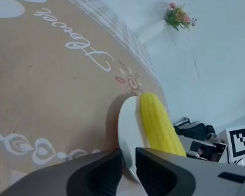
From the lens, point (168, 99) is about 121.1 centimeters away.
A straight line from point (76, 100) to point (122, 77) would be 12.4 centimeters long.
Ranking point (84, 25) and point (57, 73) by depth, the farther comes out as point (84, 25).
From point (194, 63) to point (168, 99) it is 59.6 centimeters.
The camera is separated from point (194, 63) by 73.8 centimeters.
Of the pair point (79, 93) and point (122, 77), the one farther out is point (122, 77).
